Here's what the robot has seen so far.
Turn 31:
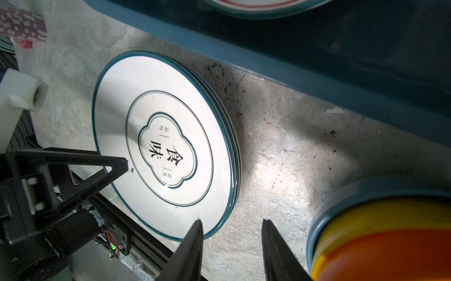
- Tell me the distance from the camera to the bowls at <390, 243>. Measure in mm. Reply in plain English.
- The bowls at <390, 243> sit about 67 millimetres away.
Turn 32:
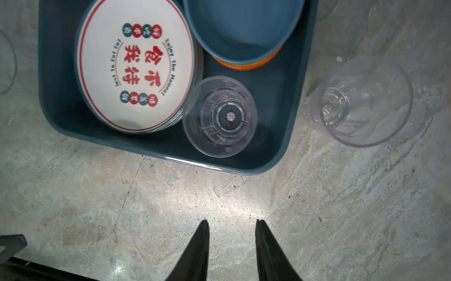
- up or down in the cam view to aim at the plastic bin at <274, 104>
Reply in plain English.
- The answer is up.
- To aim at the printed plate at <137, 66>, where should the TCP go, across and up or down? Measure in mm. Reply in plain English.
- Adjust 145 millimetres to the left and 71 millimetres up.
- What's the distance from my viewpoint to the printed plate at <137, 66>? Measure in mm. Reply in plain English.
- It's roughly 247 millimetres from the lens.
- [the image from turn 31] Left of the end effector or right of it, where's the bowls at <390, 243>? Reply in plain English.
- Right, as far as I can tell.
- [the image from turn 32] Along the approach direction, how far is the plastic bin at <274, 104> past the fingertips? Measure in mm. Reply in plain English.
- 178 millimetres ahead.
